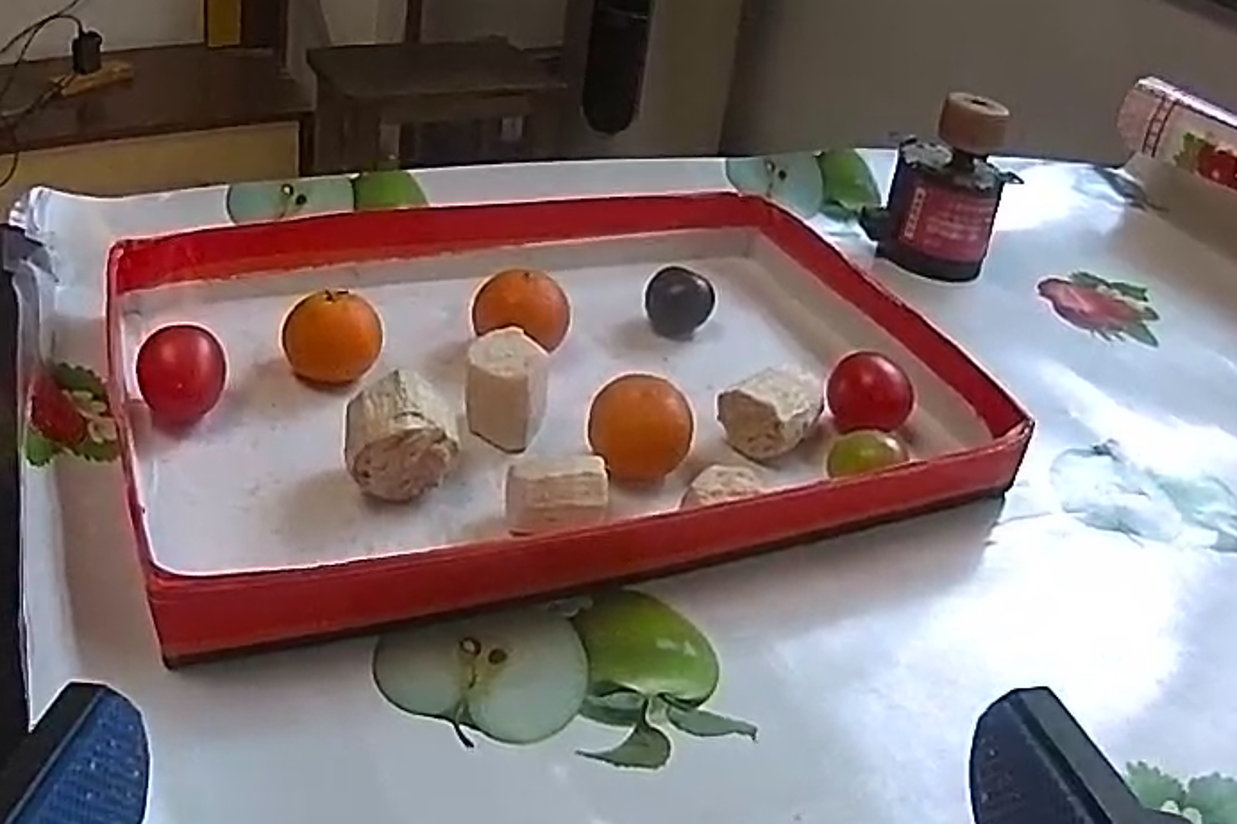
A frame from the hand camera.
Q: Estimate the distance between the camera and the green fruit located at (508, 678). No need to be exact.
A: 29 cm
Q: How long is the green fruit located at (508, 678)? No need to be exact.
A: 5 cm
